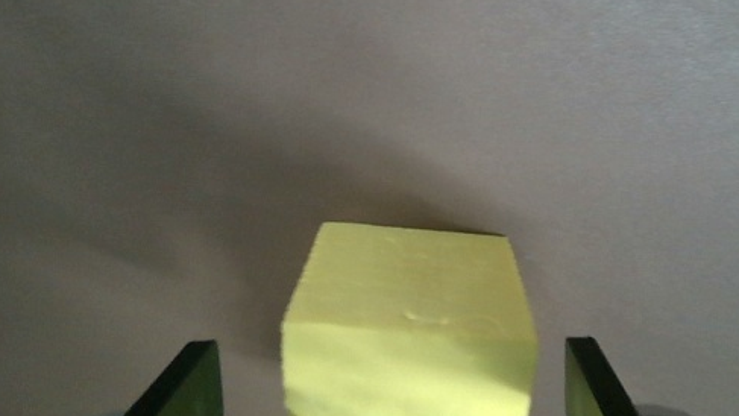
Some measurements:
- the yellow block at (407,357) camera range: 14.1 cm.
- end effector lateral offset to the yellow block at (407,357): 0.4 cm right.
